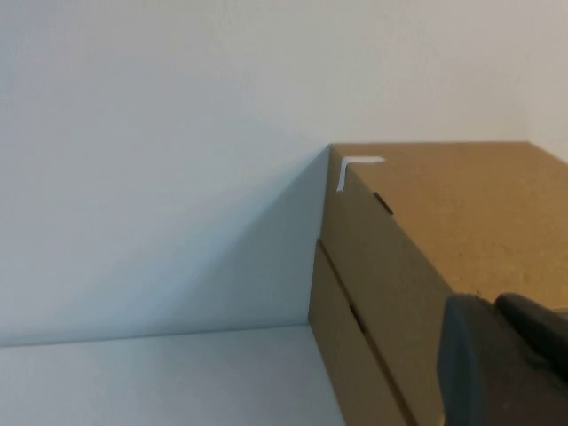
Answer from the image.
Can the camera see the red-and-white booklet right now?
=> No
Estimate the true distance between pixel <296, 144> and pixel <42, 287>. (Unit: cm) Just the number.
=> 35
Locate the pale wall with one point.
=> <178, 133>
